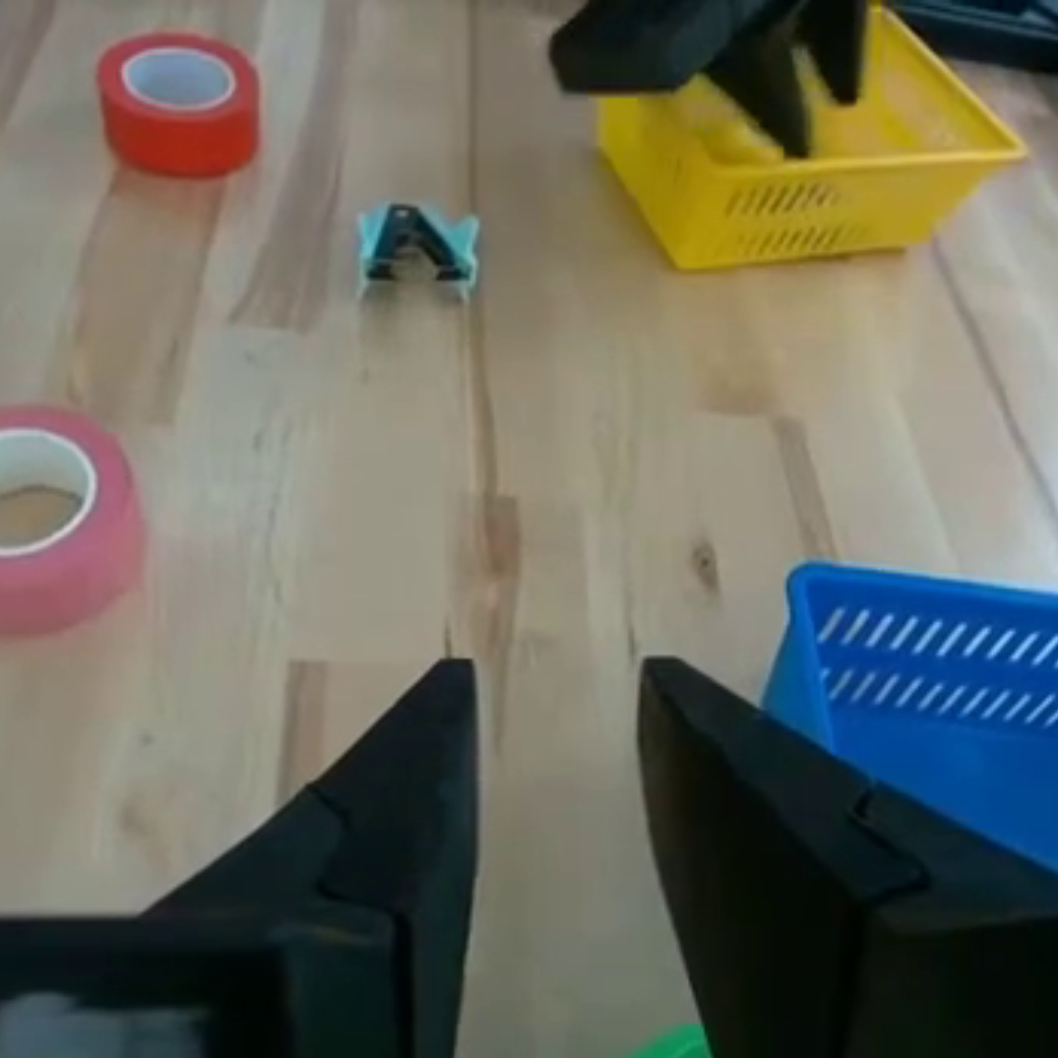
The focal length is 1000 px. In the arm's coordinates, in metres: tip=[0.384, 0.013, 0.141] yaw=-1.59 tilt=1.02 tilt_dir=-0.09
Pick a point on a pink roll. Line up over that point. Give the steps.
Pink roll: pixel (7, 589)
Spot straight below the gripper: (450, 1021)
Gap right in the picture ≈ -0.116 m
Gap up in the picture ≈ 0.090 m
Picture right, in the arm's axes = (cos(yaw), sin(yaw)) = (cos(-1.59), sin(-1.59)) = (-0.019, -1.000)
Picture up, in the arm's axes = (-sin(yaw), cos(yaw)) = (1.000, -0.019)
Move = gap right × picture right + gap up × picture up = -0.116 × (-0.019, -1.000) + 0.090 × (1.000, -0.019) = (0.092, 0.114) m
Target = tip + move = (0.384, 0.013) + (0.092, 0.114) = (0.476, 0.127) m
Length of the move = √(0.092² + 0.114²) = 0.146 m
Lined up already (within 0.02 m)? 0.146 ≥ 0.02, so no
